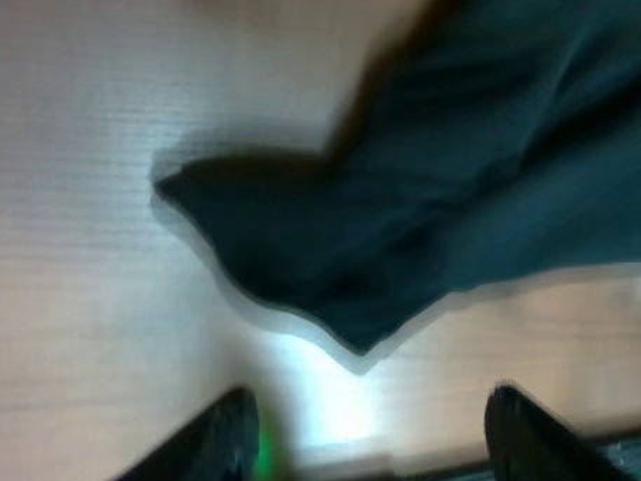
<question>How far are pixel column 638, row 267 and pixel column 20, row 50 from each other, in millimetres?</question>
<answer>343 mm</answer>
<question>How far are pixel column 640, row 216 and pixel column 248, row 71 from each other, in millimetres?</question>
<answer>236 mm</answer>
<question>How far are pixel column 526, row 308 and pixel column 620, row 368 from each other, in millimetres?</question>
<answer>135 mm</answer>
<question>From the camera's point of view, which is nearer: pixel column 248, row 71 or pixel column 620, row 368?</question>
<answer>Pixel column 248, row 71</answer>
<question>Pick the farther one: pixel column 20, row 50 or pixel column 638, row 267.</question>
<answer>Pixel column 638, row 267</answer>
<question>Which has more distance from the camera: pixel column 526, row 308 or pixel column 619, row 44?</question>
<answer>Pixel column 526, row 308</answer>
